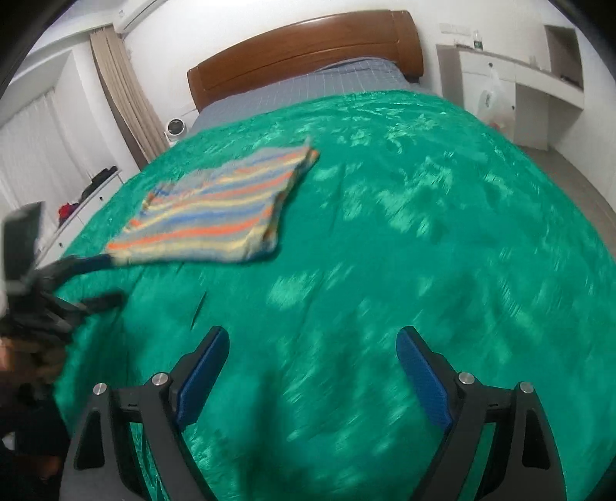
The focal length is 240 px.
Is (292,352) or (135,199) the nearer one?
(292,352)

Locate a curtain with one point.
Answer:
(127, 96)

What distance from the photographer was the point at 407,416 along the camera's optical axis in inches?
4.06

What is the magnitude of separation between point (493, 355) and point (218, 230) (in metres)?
0.278

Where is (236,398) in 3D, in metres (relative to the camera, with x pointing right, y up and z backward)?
(-0.049, -0.086, -0.131)

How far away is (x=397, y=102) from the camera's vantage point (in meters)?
0.534

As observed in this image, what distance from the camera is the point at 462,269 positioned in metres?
0.153

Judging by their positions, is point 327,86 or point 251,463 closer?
point 251,463

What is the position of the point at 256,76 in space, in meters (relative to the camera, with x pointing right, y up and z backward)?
(-0.403, 1.381, -1.297)

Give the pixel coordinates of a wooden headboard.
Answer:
(303, 50)

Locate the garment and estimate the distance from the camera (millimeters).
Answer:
[216,212], 281 millimeters

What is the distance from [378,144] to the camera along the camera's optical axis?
33.3 centimetres

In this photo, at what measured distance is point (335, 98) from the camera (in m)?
0.744

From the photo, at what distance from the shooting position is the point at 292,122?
1.944ft

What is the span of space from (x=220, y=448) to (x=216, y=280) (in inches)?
5.80

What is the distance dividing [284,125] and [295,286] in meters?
0.582

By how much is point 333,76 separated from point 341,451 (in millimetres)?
1559

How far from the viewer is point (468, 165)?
0.231 m

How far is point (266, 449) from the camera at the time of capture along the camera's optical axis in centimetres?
10.5

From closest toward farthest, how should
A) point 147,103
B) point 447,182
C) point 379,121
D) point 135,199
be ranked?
point 447,182 → point 379,121 → point 135,199 → point 147,103
